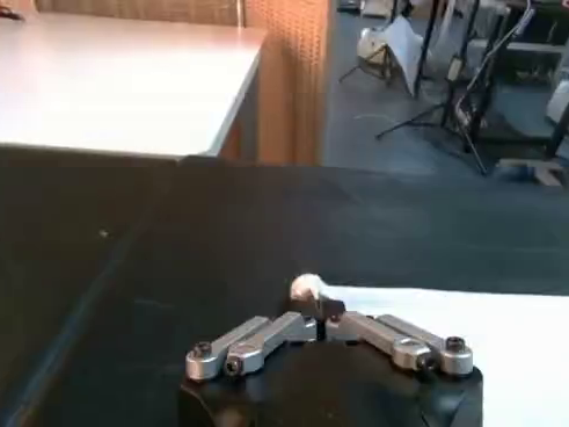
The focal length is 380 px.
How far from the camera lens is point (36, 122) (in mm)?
418

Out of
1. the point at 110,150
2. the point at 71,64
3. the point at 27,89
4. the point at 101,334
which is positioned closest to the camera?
the point at 101,334

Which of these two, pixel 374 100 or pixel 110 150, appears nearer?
pixel 110 150

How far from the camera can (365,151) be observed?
213.7 cm

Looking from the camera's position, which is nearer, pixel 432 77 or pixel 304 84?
pixel 304 84

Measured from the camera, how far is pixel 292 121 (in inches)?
34.48

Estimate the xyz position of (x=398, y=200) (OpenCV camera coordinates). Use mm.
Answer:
(97, -11, 322)

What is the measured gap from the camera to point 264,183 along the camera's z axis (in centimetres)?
33.6

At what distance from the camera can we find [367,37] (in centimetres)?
340.3

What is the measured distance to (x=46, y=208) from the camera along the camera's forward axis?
0.302m

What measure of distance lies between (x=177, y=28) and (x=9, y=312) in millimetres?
741

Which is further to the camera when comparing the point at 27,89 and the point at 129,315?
the point at 27,89

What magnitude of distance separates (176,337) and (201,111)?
310 mm

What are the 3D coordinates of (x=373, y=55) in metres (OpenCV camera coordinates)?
(0.774, -1.367, 3.275)

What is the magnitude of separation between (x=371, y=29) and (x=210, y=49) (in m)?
3.196

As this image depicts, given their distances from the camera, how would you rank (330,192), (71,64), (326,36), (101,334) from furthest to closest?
(326,36) > (71,64) > (330,192) > (101,334)

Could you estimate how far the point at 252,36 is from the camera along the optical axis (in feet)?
2.533

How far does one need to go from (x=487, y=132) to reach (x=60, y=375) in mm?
2683

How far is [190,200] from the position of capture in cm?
31.4

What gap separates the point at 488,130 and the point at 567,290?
252.6 centimetres

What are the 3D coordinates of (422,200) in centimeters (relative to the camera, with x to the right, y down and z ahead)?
(11.8, -1.1, 32.3)

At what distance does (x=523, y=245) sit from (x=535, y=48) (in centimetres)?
379.8

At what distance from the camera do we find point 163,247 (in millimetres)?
270
